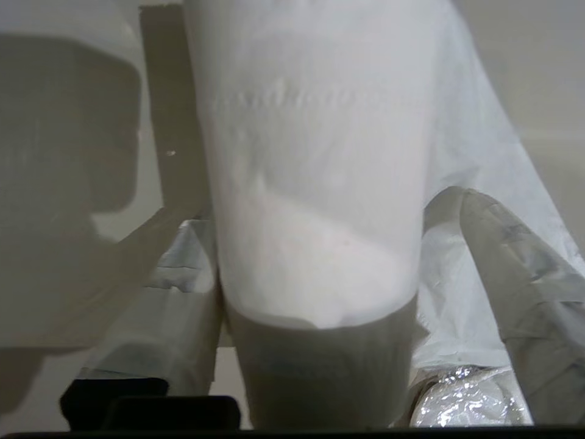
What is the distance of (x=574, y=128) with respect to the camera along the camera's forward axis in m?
0.304

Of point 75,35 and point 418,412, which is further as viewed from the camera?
point 418,412

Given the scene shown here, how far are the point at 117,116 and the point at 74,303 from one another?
0.502ft

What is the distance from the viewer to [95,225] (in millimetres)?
311

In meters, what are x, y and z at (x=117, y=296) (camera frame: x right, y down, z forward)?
(-0.142, 0.063, 0.327)

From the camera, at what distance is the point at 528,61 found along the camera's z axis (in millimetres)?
309

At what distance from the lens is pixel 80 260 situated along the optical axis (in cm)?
31.6

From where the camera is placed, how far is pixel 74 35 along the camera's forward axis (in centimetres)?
27.7

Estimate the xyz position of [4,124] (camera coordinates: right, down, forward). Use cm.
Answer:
(-19.9, -6.6, 28.2)

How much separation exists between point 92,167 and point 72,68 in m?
0.069

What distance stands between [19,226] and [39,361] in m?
0.114

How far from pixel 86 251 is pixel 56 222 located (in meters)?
0.030

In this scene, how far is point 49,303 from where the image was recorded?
31.8 cm

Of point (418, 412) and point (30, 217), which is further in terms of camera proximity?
point (418, 412)

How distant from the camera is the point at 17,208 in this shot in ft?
0.973

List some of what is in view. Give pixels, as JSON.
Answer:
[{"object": "roll", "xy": [313, 183]}]

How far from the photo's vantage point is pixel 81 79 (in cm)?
28.4
